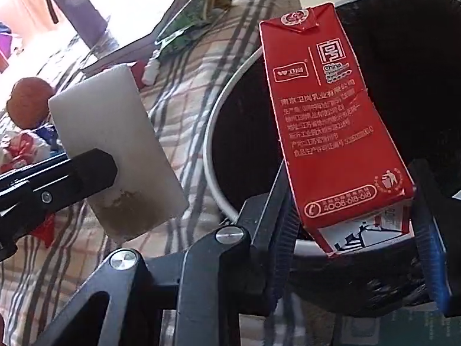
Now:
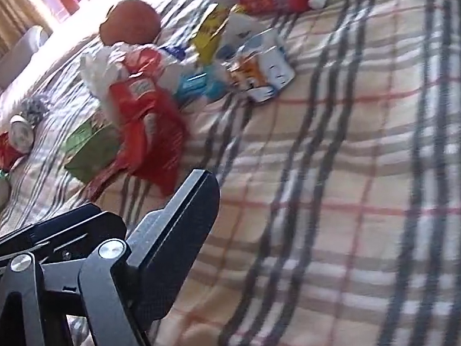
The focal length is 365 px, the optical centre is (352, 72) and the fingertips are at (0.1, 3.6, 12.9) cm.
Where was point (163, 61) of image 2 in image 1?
[35, 144]
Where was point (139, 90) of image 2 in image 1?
[18, 170]
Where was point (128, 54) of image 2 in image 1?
[13, 139]
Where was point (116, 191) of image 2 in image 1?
[21, 245]
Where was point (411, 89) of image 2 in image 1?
[181, 162]
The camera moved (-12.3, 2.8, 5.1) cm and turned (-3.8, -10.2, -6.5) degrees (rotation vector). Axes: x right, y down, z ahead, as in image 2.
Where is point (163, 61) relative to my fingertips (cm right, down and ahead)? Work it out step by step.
In image 1: (35, 144)
Lens distortion: too large to triangulate
Estimated depth ~ 25.8 cm
Right of the camera ~ -14.8 cm
Down from the camera ~ -0.9 cm
Offset = (right, down, depth) - fingertips = (-14.8, -0.9, 25.8) - (0.1, 3.6, 12.9) = (-14.9, -4.5, 12.9) cm
Between the fingers? no
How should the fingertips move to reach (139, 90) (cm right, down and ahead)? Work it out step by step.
In image 1: (18, 170)
Lens distortion: too large to triangulate
Estimated depth ~ 22.8 cm
Right of the camera ~ -15.1 cm
Down from the camera ~ 1.3 cm
Offset = (right, down, depth) - fingertips = (-15.1, 1.3, 22.8) - (0.1, 3.6, 12.9) = (-15.2, -2.3, 9.9) cm
Between the fingers? no
